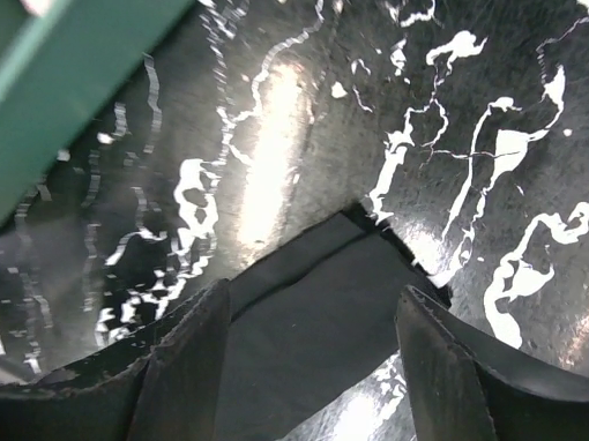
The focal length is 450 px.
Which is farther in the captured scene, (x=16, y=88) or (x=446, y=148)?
(x=446, y=148)

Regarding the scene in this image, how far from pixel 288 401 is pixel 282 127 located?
16.3cm

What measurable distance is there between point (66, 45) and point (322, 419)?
0.759 feet

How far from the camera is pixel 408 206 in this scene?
0.698ft

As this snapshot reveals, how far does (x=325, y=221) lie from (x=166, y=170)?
0.304ft

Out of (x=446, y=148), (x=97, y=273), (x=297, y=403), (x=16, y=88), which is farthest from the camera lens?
(x=97, y=273)

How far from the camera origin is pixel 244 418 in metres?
0.288

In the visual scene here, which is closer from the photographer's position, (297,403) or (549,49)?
(549,49)

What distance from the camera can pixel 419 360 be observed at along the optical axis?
0.373ft

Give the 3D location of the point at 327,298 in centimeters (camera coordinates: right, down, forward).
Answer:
(1.8, 4.2, 24.2)

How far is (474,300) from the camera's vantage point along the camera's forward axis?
0.215 metres

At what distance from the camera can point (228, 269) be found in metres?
0.258

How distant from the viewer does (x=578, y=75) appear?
175 millimetres

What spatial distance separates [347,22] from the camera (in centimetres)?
19.9

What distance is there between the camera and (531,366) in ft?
0.255

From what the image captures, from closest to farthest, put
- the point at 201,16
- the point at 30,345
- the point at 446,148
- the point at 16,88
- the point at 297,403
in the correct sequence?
the point at 16,88 < the point at 446,148 < the point at 201,16 < the point at 297,403 < the point at 30,345

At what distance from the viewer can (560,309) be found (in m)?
0.202

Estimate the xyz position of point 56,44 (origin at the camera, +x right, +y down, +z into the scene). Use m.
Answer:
(-0.084, -0.062, 0.164)

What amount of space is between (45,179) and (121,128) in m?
0.070

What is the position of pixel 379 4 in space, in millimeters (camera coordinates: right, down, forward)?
(36, -92, 192)

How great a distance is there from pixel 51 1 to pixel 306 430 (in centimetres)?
25.0

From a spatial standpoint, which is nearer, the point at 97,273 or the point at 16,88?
the point at 16,88
